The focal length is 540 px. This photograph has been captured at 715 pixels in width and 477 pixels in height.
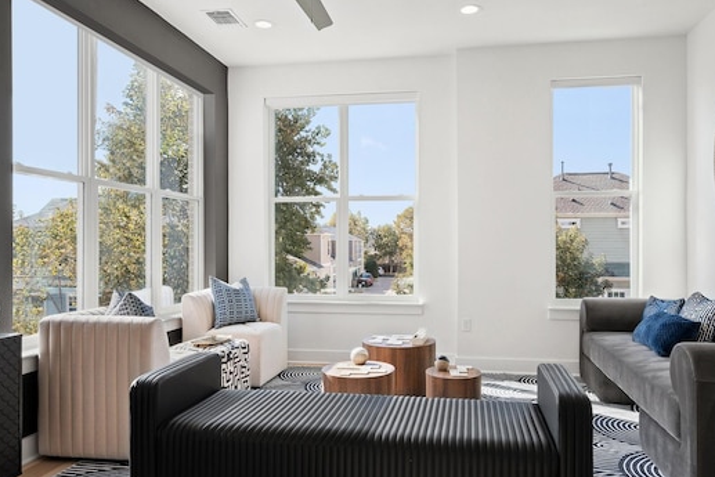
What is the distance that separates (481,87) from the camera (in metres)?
4.84

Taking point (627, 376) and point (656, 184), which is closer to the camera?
point (627, 376)

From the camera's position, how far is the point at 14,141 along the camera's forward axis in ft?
10.3

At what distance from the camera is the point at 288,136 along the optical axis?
557cm

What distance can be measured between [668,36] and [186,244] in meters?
4.64

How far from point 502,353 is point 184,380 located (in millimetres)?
3297

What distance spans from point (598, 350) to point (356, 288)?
7.87ft

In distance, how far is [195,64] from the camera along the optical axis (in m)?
4.91

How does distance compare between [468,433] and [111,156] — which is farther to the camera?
[111,156]

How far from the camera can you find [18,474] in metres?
2.45

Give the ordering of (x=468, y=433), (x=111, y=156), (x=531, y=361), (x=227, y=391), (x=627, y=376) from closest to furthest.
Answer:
(x=468, y=433)
(x=227, y=391)
(x=627, y=376)
(x=111, y=156)
(x=531, y=361)

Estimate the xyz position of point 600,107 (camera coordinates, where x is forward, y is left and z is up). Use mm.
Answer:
(4777, -2194, 1184)

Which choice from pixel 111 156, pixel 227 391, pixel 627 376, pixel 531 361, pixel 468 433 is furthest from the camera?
pixel 531 361

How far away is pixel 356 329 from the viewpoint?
5268 mm

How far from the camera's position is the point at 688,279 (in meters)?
4.47

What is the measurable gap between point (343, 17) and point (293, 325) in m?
2.89

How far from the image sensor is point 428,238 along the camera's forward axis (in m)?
5.17

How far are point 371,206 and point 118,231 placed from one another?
7.60 ft

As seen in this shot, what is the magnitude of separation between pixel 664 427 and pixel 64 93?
3.91 metres

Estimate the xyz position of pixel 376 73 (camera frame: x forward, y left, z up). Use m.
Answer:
(5.24, -0.19, 1.59)

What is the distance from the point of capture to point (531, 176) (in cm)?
475

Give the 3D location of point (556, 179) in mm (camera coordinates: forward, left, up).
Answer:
(4825, -1807, 539)

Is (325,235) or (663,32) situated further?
(325,235)
